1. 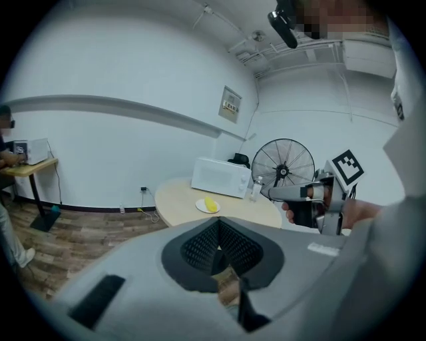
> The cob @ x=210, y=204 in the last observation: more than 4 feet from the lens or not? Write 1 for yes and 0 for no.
0
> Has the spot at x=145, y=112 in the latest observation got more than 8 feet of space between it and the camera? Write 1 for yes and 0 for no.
0
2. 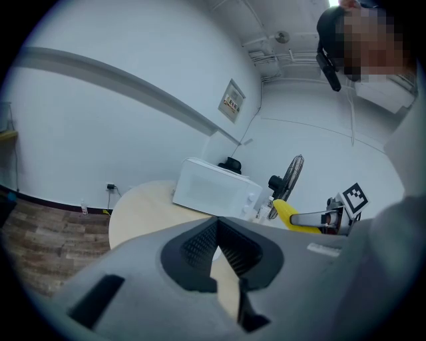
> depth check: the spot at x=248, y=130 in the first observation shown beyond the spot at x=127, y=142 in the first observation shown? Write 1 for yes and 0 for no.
1
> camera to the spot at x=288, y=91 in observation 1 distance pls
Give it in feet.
4.5
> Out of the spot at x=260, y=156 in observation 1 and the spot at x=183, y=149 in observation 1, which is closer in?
spot at x=260, y=156 in observation 1
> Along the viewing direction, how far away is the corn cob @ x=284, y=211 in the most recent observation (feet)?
0.7
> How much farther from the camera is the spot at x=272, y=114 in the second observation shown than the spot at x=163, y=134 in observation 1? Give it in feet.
1.2
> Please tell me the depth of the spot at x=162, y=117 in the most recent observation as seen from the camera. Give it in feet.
3.2
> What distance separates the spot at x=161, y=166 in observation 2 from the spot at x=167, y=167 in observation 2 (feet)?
0.3
